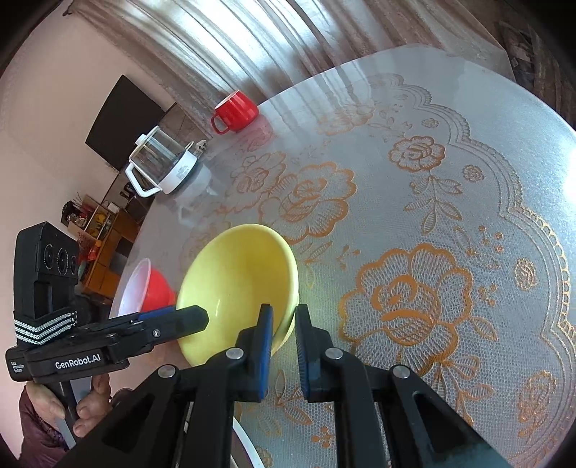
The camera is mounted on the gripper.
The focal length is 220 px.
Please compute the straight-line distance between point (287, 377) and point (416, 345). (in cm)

8.8 cm

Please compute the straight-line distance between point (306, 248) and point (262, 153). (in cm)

21.6 cm

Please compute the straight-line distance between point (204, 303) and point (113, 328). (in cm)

9.2 cm

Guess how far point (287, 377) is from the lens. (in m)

0.136 m

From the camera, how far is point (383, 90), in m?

0.245 m

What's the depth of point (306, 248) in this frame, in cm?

18.4 cm

